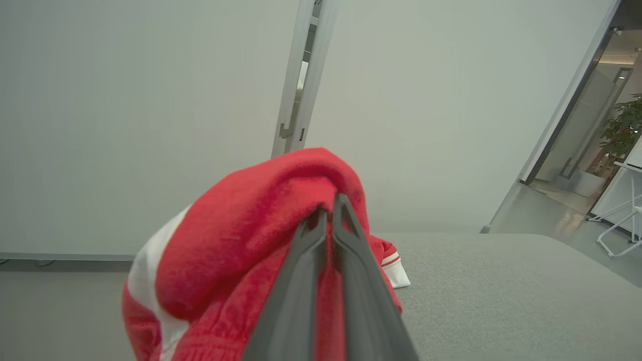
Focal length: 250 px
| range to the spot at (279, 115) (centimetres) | 63.4 |
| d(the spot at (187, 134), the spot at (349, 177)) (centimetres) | 61.0 |
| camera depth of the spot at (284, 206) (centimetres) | 9.6 |
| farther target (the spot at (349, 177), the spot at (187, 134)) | spot at (187, 134) |
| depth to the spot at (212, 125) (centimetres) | 60.0 |
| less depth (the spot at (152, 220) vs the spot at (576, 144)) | spot at (152, 220) |
